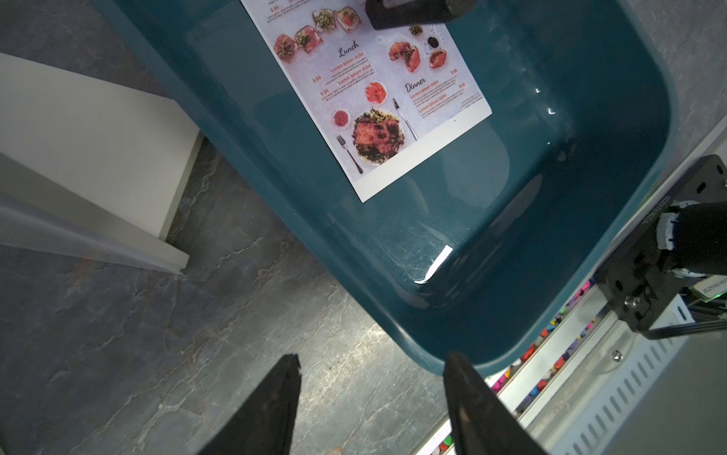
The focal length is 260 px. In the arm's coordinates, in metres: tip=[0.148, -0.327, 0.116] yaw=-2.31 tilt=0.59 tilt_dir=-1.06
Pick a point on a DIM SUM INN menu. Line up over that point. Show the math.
DIM SUM INN menu: pixel (387, 89)
Where the gripper would land: (338, 308)
Gap right in the picture ~ 0.036 m
Gap up in the picture ~ 0.160 m
Picture right, in the arm's axes = (cos(yaw), sin(yaw)) = (cos(-2.31), sin(-2.31)) = (-0.674, -0.739)
Picture up, in the arm's axes = (-sin(yaw), cos(yaw)) = (0.739, -0.674)
Move = gap right * picture right + gap up * picture up = 0.036 * (-0.674, -0.739) + 0.160 * (0.739, -0.674) = (0.094, -0.134) m
Goal = tip + move = (0.148, -0.327) + (0.094, -0.134) = (0.242, -0.461) m
Distance to move = sqrt(0.094**2 + (-0.134)**2) = 0.164 m
Lined up before the move (within 0.02 m)? 0.164 >= 0.02, so no
